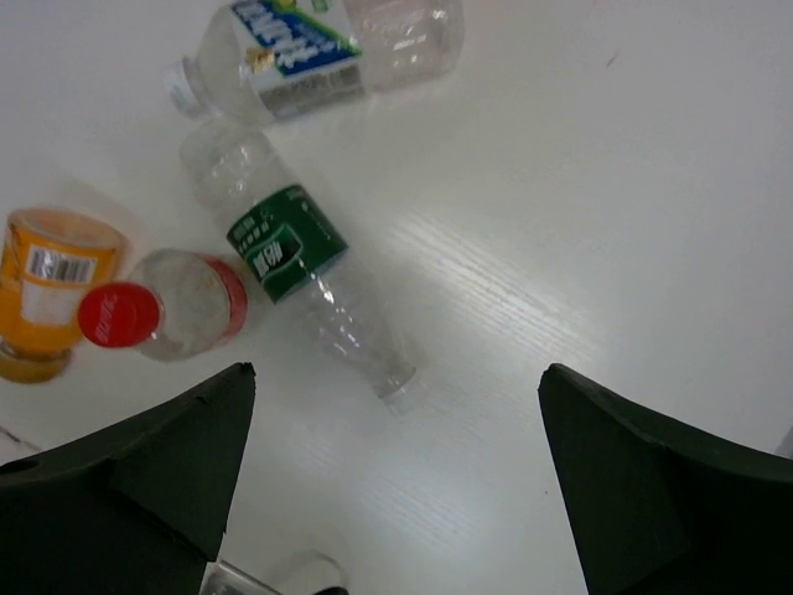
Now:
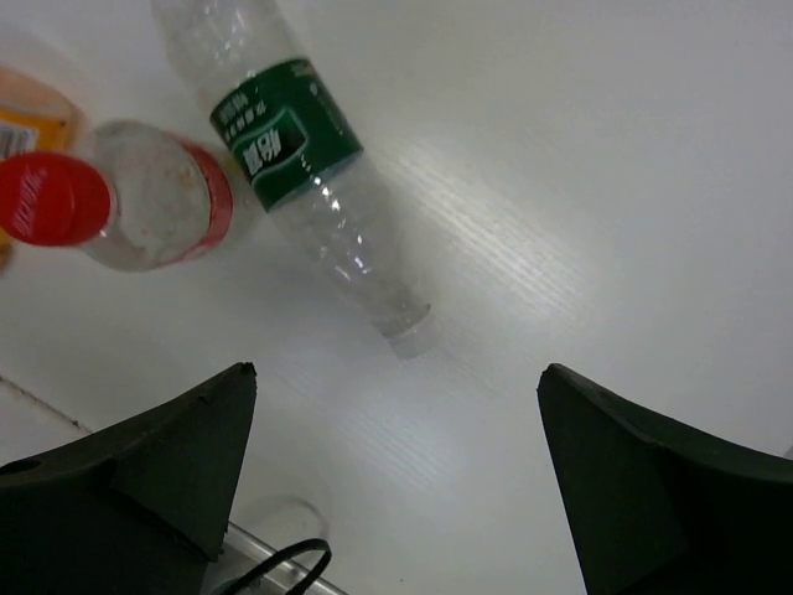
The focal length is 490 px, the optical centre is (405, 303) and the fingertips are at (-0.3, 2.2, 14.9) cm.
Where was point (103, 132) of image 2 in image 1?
[149, 259]
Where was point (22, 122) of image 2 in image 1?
[85, 253]
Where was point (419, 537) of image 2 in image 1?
[432, 582]
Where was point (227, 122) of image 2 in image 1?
[240, 239]
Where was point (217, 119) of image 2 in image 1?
[232, 237]
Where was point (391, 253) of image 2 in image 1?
[379, 326]
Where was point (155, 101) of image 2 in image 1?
[185, 228]
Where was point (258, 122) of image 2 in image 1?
[263, 236]
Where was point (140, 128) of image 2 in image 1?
[176, 253]
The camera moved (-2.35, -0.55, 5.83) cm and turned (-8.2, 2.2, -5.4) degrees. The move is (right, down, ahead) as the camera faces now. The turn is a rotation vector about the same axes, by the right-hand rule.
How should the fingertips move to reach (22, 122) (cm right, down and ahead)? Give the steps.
Same point in image 1: (85, 253)
Lens distortion: small
Without the rotation = (85, 253) rotated by (8.2, -2.2, 5.4) degrees = (57, 145)
Shift in x = 57 − 22 = 35 px
Pixels from centre = 57 − 405 = -348 px
Depth = (focal length × move right − pixels from centre × move ahead) / shift = (490 × (-2.35) − (-348) × 5.83) / 35 = (-1151.5 − (-2028.84)) / 35 = 877.34 / 35 = 25.1 cm
Right of the camera ≈ -19.9 cm
Down from the camera ≈ -9.4 cm
Offset = (right, down, depth) − fingertips = (-19.9, -9.4, 25.1) − (-0.3, 2.2, 14.9) = (-19.6, -11.6, 10.2) cm
Between the fingers? no
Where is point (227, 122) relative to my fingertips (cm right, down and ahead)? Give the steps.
Same point in image 1: (240, 239)
Lens distortion: small, but the parallax is too slight for a reliable depth
Depth ≈ 23.7 cm
Right of the camera ≈ -8.7 cm
Down from the camera ≈ -8.9 cm
Offset = (right, down, depth) − fingertips = (-8.7, -8.9, 23.7) − (-0.3, 2.2, 14.9) = (-8.4, -11.1, 8.8) cm
Between the fingers? no
